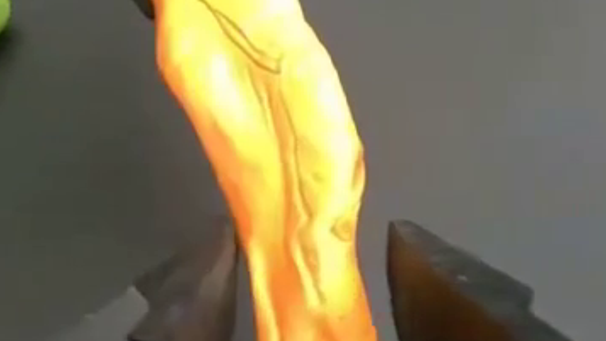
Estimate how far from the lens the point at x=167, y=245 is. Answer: 243 mm.
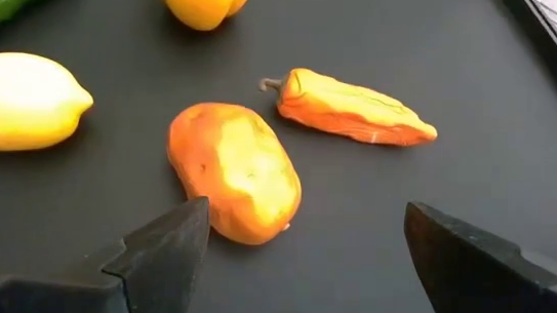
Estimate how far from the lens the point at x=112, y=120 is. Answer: 224 mm.
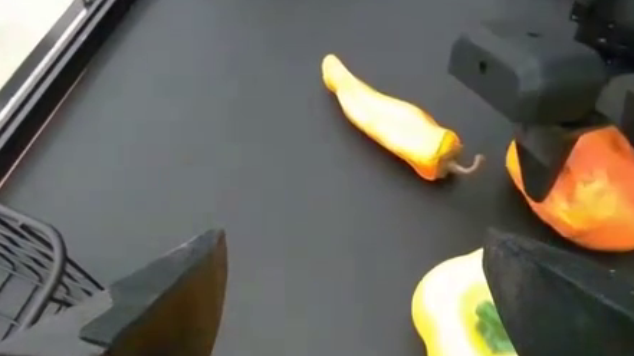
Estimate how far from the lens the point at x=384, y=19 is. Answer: 396 mm.
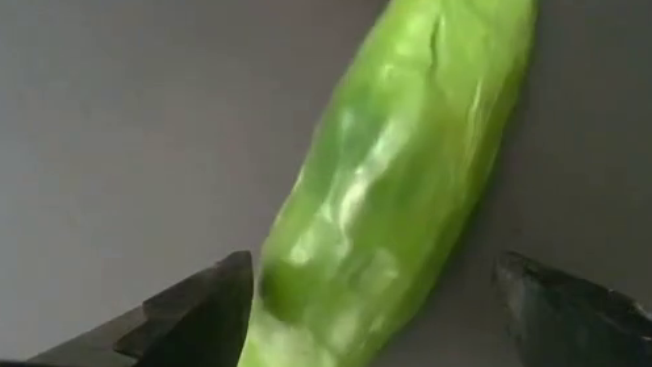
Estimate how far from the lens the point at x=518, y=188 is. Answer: 132 mm.
